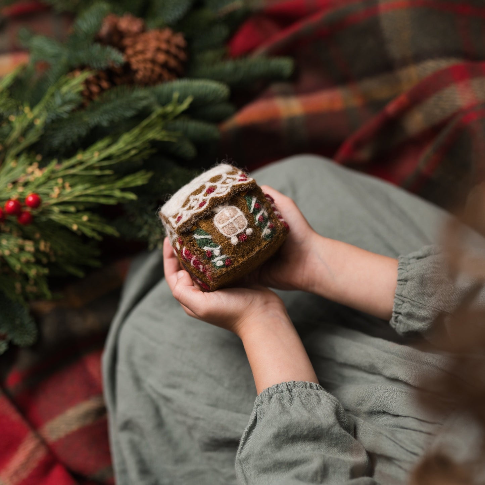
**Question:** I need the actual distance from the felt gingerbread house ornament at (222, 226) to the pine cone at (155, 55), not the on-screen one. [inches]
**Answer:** 9.3

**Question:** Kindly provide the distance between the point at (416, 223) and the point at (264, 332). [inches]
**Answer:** 7.1

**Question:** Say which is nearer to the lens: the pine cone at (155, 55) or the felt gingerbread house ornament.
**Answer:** felt gingerbread house ornament

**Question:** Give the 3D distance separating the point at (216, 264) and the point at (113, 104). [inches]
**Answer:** 7.0

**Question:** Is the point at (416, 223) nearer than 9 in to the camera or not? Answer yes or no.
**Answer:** no

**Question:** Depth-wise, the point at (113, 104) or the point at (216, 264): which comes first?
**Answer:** point at (216, 264)

